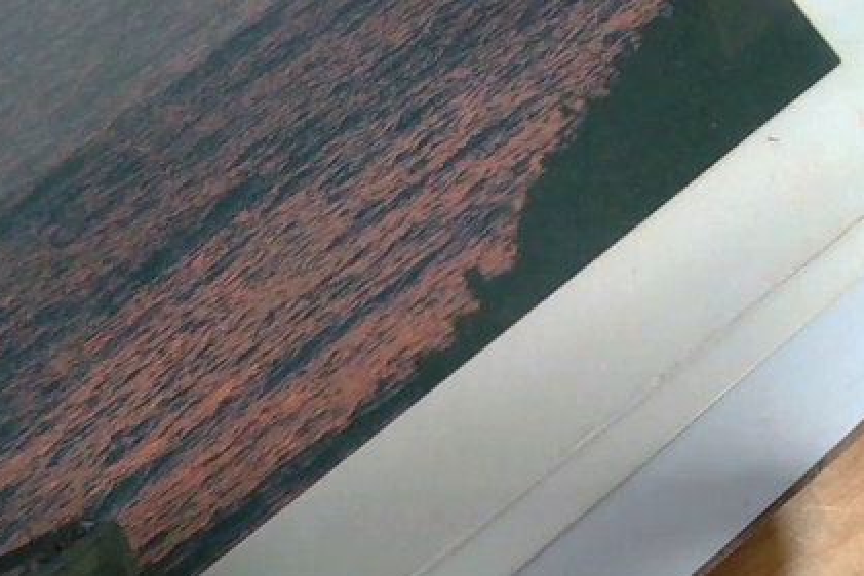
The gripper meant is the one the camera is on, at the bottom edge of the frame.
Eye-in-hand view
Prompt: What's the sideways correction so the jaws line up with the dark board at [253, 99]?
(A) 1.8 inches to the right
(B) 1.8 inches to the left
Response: B

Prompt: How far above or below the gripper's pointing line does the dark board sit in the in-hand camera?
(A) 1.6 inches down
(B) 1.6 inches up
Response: B

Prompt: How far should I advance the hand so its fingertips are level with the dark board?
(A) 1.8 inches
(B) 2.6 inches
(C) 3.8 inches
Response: B

